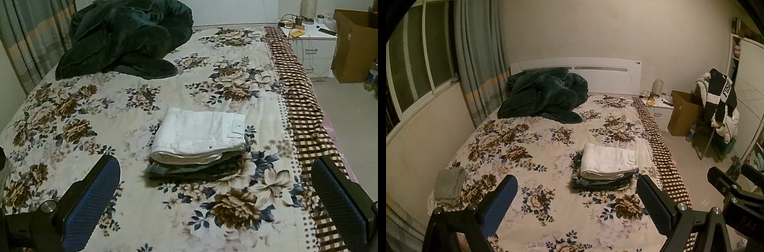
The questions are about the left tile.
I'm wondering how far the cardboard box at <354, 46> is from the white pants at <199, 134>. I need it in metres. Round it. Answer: It's about 1.58 m.
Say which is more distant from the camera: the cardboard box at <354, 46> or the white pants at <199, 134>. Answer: That would be the cardboard box.
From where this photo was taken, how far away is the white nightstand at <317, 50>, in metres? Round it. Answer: The white nightstand at <317, 50> sits about 1.70 m away.
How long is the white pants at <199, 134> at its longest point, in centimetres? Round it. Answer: 29 cm.
